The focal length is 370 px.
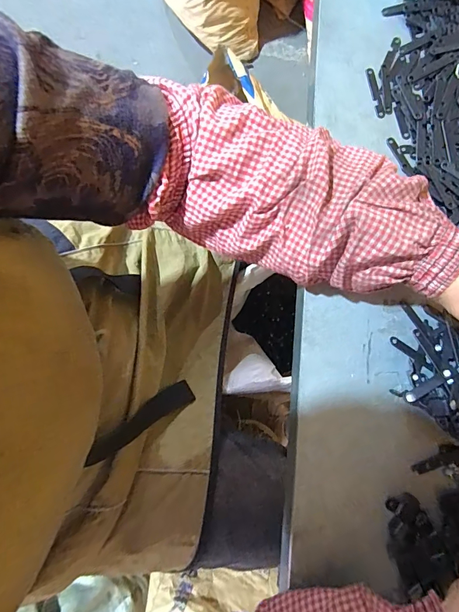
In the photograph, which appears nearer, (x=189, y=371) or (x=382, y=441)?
(x=382, y=441)

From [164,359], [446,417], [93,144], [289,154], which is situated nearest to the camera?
[93,144]

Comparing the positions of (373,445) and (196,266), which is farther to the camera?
(196,266)

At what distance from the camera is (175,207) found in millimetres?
294

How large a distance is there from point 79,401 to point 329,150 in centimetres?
25.3

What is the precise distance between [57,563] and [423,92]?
1.953 ft

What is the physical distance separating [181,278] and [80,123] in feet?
1.09

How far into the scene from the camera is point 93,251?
0.47 meters

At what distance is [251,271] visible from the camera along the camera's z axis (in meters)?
0.61

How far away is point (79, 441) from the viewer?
0.932 ft

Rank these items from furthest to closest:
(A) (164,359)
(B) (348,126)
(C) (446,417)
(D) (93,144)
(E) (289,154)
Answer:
(A) (164,359), (B) (348,126), (C) (446,417), (E) (289,154), (D) (93,144)

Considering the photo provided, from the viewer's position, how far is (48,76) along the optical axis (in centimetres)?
19.8

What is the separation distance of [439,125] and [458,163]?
0.04 metres

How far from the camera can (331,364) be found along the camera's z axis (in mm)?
310

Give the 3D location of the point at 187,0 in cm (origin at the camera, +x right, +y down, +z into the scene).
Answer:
(-11.8, -89.2, 101.7)

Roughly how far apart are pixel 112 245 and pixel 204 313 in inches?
6.43

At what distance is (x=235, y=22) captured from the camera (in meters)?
1.06

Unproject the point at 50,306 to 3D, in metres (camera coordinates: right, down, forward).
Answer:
(-0.109, -0.003, 0.254)

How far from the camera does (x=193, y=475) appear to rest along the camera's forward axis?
50.2 centimetres

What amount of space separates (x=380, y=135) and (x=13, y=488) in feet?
1.24

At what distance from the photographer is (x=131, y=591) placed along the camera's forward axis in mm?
849

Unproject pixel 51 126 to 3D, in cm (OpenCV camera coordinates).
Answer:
(-9.1, -9.5, 20.1)

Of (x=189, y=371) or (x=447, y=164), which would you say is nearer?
(x=447, y=164)
